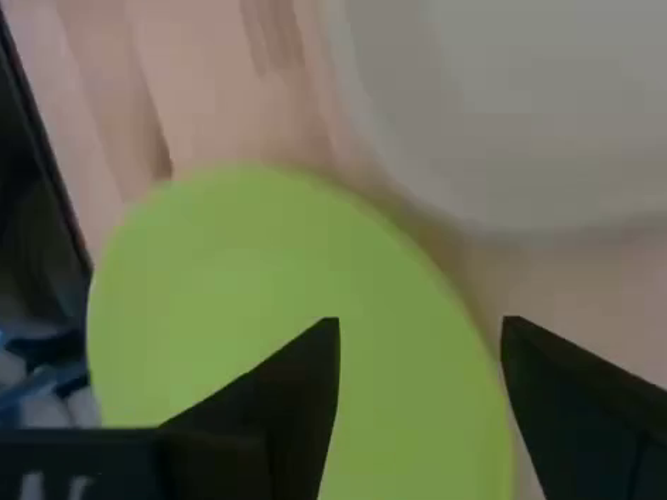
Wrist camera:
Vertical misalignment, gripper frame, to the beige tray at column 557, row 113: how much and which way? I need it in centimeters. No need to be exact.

5 centimeters up

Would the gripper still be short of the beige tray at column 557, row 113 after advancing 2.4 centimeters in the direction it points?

yes

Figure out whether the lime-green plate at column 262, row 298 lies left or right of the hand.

left

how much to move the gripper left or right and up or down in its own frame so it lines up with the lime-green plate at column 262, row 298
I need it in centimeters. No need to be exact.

6 centimeters left, 3 centimeters down

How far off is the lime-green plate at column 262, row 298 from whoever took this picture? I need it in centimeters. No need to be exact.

20 centimeters

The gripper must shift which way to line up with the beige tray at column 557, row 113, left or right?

right

